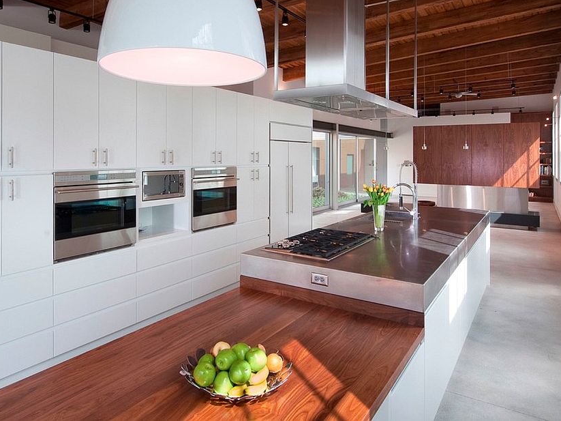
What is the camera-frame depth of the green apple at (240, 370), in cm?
115.0
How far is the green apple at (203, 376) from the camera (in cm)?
117.3
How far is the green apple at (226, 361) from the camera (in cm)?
118.8
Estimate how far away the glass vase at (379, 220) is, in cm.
330.9
